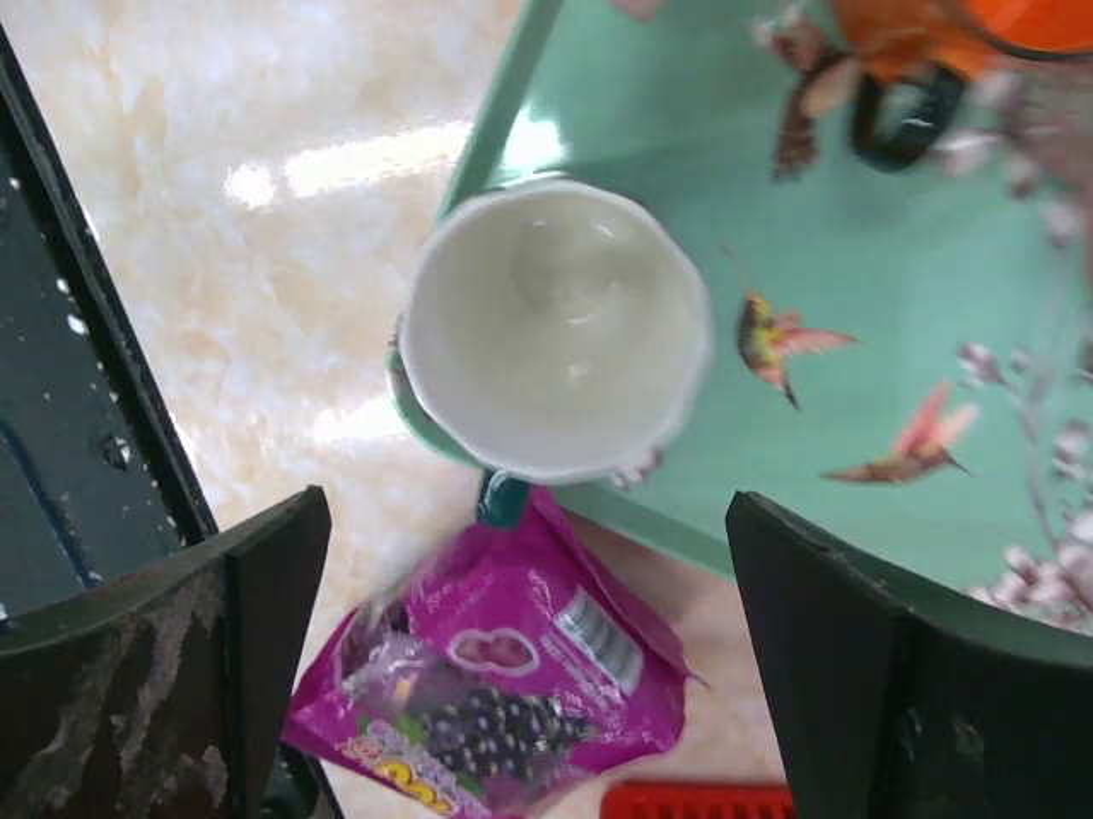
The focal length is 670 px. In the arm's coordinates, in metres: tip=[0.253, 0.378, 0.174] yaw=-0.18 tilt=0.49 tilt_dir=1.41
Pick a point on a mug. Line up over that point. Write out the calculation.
Mug: at (525, 376)
Where the gripper would land: (535, 395)
Error right in the image ≈ -0.004 m
Error up in the image ≈ 0.002 m
Image right, in the arm's axes = (cos(yaw), sin(yaw)) = (cos(-0.18), sin(-0.18)) = (0.984, -0.179)
Image up, in the arm's axes = (-sin(yaw), cos(yaw)) = (0.179, 0.984)
Move = error right × image right + error up × image up = -0.004 × (0.984, -0.179) + 0.002 × (0.179, 0.984) = (-0.004, 0.003) m
New position = tip + move = (0.253, 0.378) + (-0.004, 0.003) = (0.249, 0.381) m
Distance to move = √((-0.004)² + 0.003²) = 0.005 m
Already lined up (within 0.02 m)? 0.005 < 0.02, so yes
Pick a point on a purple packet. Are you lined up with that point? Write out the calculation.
Purple packet: at (518, 674)
Where the gripper would land: (535, 395)
Error right in the image ≈ -0.009 m
Error up in the image ≈ -0.142 m
Image right, in the arm's axes = (cos(yaw), sin(yaw)) = (cos(-0.18), sin(-0.18)) = (0.984, -0.179)
Image up, in the arm's axes = (-sin(yaw), cos(yaw)) = (0.179, 0.984)
Move = error right × image right + error up × image up = -0.009 × (0.984, -0.179) + (-0.142) × (0.179, 0.984) = (-0.034, -0.138) m
New position = tip + move = (0.253, 0.378) + (-0.034, -0.138) = (0.219, 0.240) m
Distance to move = √((-0.034)² + (-0.138)²) = 0.142 m
Lined up (within 0.02 m)? 0.142 ≥ 0.02, so no
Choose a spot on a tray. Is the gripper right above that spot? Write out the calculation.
Tray: at (919, 263)
Where the gripper would land: (535, 395)
Error right in the image ≈ 0.158 m
Error up in the image ≈ 0.031 m
Image right, in the arm's axes = (cos(yaw), sin(yaw)) = (cos(-0.18), sin(-0.18)) = (0.984, -0.179)
Image up, in the arm's axes = (-sin(yaw), cos(yaw)) = (0.179, 0.984)
Move = error right × image right + error up × image up = 0.158 × (0.984, -0.179) + 0.031 × (0.179, 0.984) = (0.161, 0.002) m
New position = tip + move = (0.253, 0.378) + (0.161, 0.002) = (0.414, 0.380) m
Distance to move = √(0.161² + 0.002²) = 0.161 m
Lined up (within 0.02 m)? 0.161 ≥ 0.02, so no
